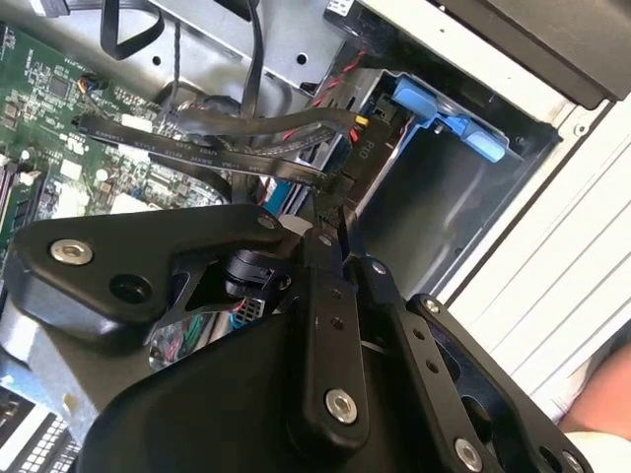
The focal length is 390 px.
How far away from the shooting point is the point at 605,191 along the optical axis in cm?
32.6

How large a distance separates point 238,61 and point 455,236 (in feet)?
0.629

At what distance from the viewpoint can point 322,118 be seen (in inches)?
5.64

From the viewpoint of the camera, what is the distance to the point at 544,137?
0.469 feet

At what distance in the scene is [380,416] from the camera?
7.4cm

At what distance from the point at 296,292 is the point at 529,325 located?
0.365m

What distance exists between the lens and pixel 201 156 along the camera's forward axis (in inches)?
5.78

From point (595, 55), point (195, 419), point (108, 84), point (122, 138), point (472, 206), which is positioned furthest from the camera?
point (108, 84)

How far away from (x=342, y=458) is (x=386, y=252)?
17.6cm

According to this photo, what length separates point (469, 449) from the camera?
6.5 centimetres

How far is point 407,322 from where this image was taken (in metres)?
0.095

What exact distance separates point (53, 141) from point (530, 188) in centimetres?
30.3

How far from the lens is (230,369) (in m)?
0.071

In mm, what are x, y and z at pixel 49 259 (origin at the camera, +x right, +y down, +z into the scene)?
(-46, 4, 67)

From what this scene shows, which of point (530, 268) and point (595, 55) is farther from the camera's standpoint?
point (530, 268)

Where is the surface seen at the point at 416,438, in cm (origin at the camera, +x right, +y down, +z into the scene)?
(1.8, 3.6, 6.9)

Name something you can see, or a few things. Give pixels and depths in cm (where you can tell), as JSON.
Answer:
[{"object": "person", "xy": [603, 398], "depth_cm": 51.9}, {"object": "flat disk wire", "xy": [335, 190]}]

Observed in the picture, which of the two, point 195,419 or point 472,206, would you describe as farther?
point 472,206
